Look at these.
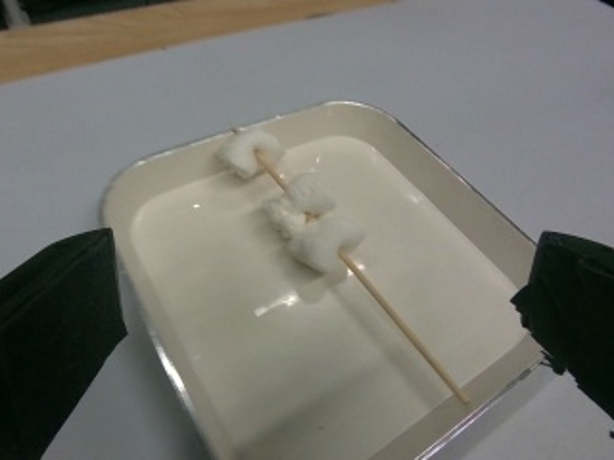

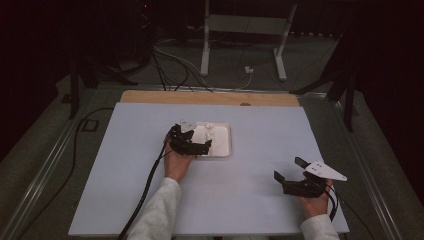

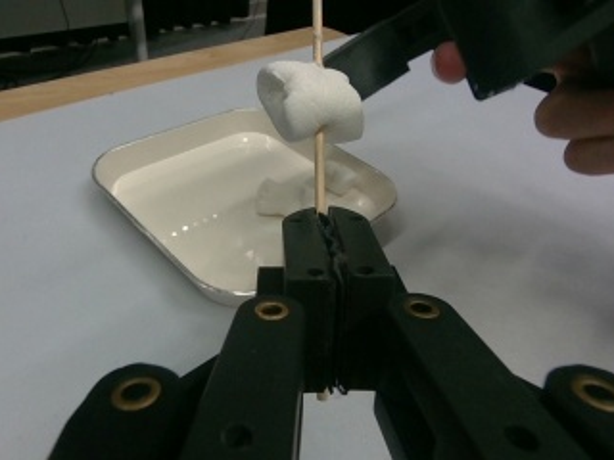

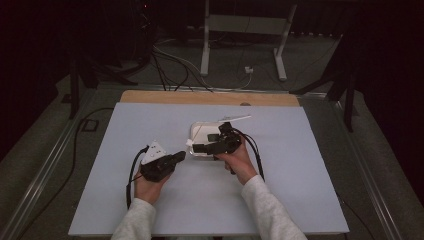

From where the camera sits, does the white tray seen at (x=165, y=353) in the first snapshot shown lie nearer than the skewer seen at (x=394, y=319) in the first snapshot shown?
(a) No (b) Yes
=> (b)
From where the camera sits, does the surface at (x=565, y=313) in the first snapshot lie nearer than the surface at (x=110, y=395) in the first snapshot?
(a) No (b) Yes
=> (b)
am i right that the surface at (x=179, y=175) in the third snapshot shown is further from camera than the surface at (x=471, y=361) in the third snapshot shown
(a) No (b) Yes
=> (b)
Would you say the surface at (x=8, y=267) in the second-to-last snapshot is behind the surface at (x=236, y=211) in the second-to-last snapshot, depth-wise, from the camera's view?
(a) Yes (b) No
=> (b)
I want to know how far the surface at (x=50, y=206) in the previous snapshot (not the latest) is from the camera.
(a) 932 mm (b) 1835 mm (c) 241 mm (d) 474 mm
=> (c)
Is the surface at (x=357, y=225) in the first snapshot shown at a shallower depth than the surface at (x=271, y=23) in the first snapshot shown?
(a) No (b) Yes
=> (b)
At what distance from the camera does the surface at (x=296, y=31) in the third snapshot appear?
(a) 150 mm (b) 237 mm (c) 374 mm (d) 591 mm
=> (d)
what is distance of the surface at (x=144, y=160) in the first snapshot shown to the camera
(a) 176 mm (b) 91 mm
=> (a)
